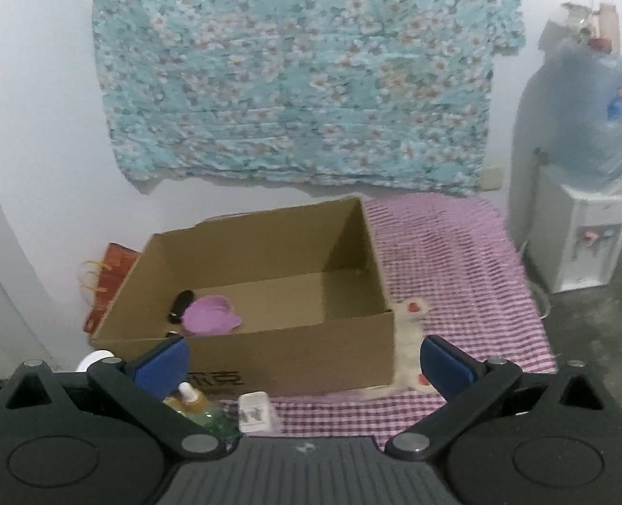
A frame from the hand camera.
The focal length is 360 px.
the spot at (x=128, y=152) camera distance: 109.5 centimeters
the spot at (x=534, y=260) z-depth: 107.9 centimeters
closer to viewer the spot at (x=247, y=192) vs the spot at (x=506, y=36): the spot at (x=506, y=36)
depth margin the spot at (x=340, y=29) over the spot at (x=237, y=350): 53.6 centimeters
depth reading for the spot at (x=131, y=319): 41.3 centimeters
